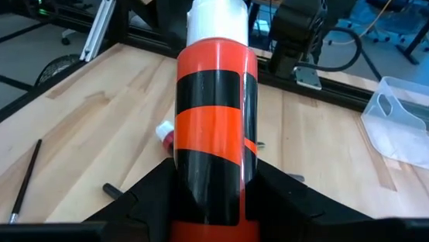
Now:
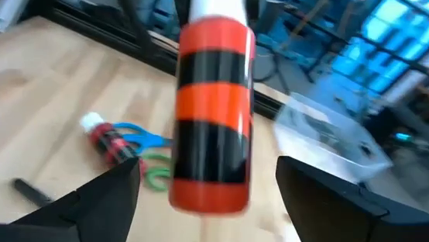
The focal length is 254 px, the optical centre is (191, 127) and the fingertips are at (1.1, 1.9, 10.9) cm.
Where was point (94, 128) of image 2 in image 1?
[168, 135]
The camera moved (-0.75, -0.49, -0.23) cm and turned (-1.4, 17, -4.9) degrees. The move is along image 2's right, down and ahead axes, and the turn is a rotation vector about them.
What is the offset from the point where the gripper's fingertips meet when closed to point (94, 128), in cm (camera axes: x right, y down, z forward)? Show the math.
Same point in image 1: (168, 135)
Lens distortion: small
Without the rotation = (168, 135) rotated by (1.4, -17, 4.9) degrees = (87, 124)
Parallax in x = 87 - 94 = -7 px, too small to triangulate
Depth ≈ 29.9 cm
Right of the camera = (x - centre x) × depth / focal length = (94 - 191) × 29.9 / 254 = -11.4 cm
Down from the camera = (y - centre y) × depth / focal length = (128 - 127) × 29.9 / 254 = 0.1 cm
From the fingertips = (right, down, depth) - fingertips = (-11.4, 0.1, 29.9) - (1.1, 1.9, 10.9) = (-12.5, -1.8, 19.0) cm
If I closed now, would that point be between the fingertips? no
